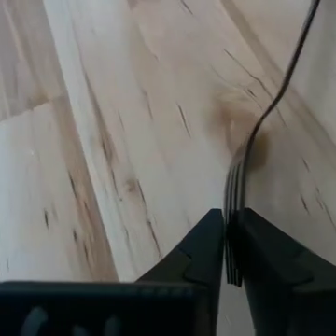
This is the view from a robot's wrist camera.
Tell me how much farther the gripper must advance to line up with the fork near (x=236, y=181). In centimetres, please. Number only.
1.2
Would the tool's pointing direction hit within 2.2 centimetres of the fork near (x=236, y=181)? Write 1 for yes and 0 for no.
1
